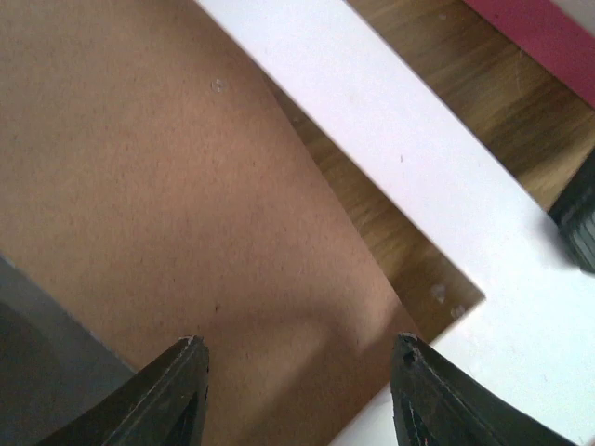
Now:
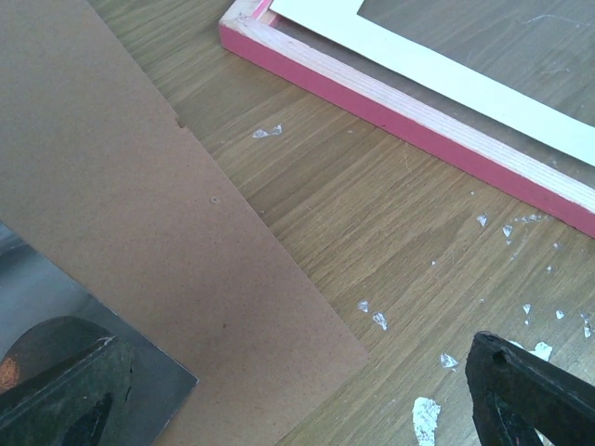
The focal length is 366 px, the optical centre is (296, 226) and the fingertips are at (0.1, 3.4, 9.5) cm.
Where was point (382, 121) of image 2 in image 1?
[495, 7]
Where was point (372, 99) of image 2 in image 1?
out of view
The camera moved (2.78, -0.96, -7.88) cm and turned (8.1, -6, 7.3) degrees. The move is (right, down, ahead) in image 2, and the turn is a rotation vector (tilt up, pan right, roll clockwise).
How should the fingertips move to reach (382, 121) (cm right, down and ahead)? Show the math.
Same point in image 1: (495, 7)
Lens distortion: small
Without the rotation = (495, 7) rotated by (-8.1, 6, -7.3) degrees = (503, 37)
Shift in x = 503 - 382 = 121 px
Pixels from centre = 503 - 296 = 207 px
Depth = (focal length * move right - pixels from centre * move ahead) / shift = (366 * 2.78 - 207 * (-7.88)) / 121 = (1017.48 - (-1631.16)) / 121 = 2648.64 / 121 = 21.9 cm
Right of the camera = (x - centre x) * depth / focal length = (382 - 296) * 21.9 / 366 = 5.1 cm
Down from the camera = (y - centre y) * depth / focal length = (121 - 226) * 21.9 / 366 = -6.3 cm
Offset = (right, down, depth) - fingertips = (5.1, -6.3, 21.9) - (0.1, 3.4, 9.5) = (5.0, -9.7, 12.4) cm
Would closing now pinch that exact spot? no
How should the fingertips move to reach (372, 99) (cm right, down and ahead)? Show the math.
Same point in image 1: out of view, so can't triangulate
Depth: about 20.5 cm
Right of the camera = (x - centre x) * depth / focal length = (372 - 296) * 20.5 / 366 = 4.3 cm
Down from the camera = (y - centre y) * depth / focal length = (99 - 226) * 20.5 / 366 = -7.1 cm
Offset = (right, down, depth) - fingertips = (4.3, -7.1, 20.5) - (0.1, 3.4, 9.5) = (4.2, -10.5, 11.0) cm
Would closing now pinch that exact spot? no
